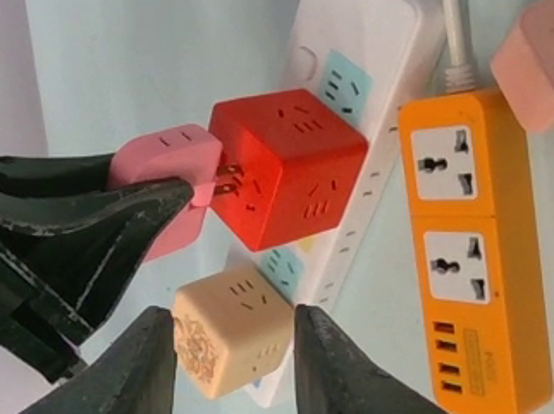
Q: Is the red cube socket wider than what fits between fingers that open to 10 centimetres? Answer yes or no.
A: No
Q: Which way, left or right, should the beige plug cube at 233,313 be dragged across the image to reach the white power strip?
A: Right
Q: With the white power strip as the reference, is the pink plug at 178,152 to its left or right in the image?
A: Left
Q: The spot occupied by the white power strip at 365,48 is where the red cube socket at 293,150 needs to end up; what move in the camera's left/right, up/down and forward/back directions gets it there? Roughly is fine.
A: Right 4 centimetres, then up 5 centimetres, then forward 1 centimetre
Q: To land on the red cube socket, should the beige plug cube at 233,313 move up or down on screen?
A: Up
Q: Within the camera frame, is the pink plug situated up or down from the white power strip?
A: Down
